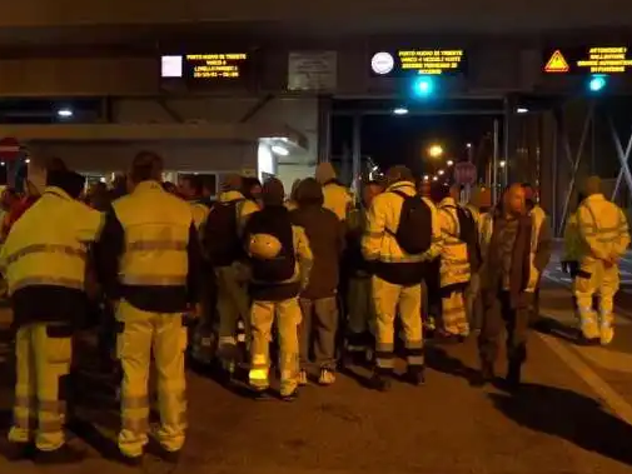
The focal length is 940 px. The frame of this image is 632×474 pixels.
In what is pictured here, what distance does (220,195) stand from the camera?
363 inches

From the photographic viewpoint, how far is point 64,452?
6176 millimetres

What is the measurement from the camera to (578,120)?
40.3 meters

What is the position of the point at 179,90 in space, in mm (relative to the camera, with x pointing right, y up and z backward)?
(-3147, 3378, -21470)

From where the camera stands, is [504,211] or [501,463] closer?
[501,463]

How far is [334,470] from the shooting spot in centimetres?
616

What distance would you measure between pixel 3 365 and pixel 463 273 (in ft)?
17.0

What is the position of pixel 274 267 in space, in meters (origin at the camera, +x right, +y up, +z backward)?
(-0.34, -0.25, -7.72)

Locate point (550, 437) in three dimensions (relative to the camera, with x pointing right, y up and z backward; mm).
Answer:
(1763, -1509, -7132)

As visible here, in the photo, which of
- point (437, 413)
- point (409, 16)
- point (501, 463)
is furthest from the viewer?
point (409, 16)

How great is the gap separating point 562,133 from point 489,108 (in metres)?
14.9

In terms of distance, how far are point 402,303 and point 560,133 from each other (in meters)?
33.7

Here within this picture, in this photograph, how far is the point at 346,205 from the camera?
9.95 meters

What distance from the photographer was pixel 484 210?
12131 mm

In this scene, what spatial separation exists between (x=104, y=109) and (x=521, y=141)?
17.0 m

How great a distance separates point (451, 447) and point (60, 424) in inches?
109

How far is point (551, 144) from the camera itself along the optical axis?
133 feet

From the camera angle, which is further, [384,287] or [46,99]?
[46,99]

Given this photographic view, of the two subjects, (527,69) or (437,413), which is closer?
(437,413)

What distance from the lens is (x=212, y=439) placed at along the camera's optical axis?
684 cm

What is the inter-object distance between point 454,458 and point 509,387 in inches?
95.3

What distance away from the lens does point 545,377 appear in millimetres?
9462

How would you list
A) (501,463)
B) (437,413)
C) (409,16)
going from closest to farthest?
(501,463), (437,413), (409,16)
